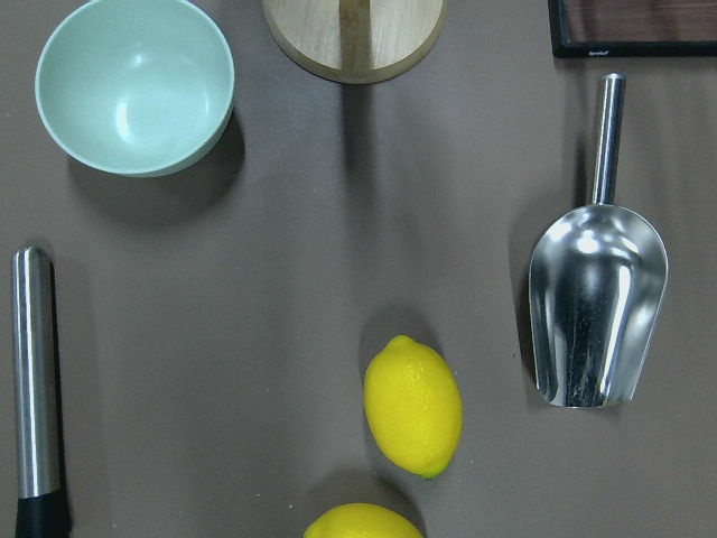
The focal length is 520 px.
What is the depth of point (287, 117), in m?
0.41
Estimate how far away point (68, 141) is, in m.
0.35
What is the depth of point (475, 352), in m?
0.39
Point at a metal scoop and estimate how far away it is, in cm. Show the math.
Location: (598, 263)
Edges: (539, 240), (661, 240)
Apparent size = 661 - 539 = 122 px
Real size ≈ 8.3 cm
Distance = focal length · real size / apparent size = 520 · 8.3 / 122 = 35.4 cm
